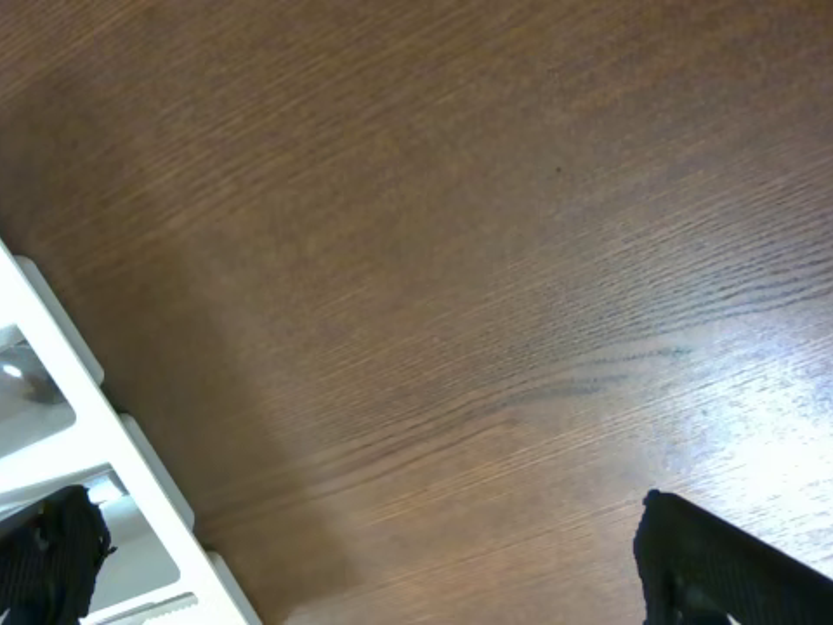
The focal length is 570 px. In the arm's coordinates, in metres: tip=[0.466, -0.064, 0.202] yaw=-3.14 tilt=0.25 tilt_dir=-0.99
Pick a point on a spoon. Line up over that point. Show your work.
Spoon: at (7, 374)
Going straight down, the gripper lands at: (423, 290)
Error right in the picture ≈ -0.253 m
Error up in the picture ≈ -0.061 m
Picture right, in the arm's axes = (cos(yaw), sin(yaw)) = (cos(-3.14), sin(-3.14)) = (-1.000, -0.002)
Picture up, in the arm's axes = (-sin(yaw), cos(yaw)) = (0.002, -1.000)
Move = error right × picture right + error up × picture up = -0.253 × (-1.000, -0.002) + (-0.061) × (0.002, -1.000) = (0.253, 0.062) m
New position = tip + move = (0.466, -0.064) + (0.253, 0.062) = (0.719, -0.002) m
Distance to move = √(0.253² + 0.062²) = 0.260 m
Lined up before the move (within 0.02 m)? 0.260 ≥ 0.02, so no
